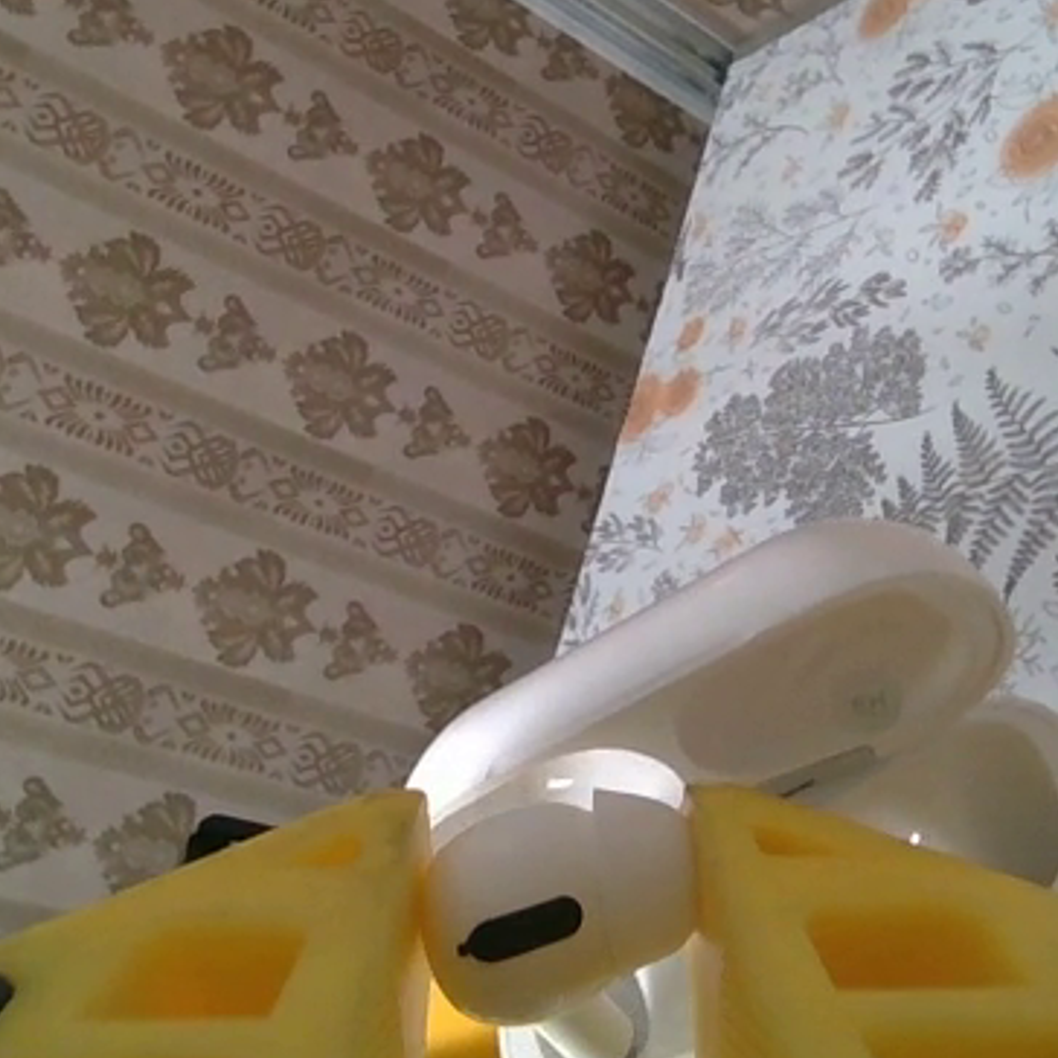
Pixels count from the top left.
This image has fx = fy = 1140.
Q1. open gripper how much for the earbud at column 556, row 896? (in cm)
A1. Around 1.4 cm

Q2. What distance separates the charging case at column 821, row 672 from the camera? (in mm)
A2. Around 94 mm

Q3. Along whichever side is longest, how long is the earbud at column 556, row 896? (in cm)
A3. Around 2.0 cm

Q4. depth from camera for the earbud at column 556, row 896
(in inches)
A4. Around 3.2 in

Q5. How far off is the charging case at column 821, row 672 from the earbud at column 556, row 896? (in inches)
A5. Around 1.1 in

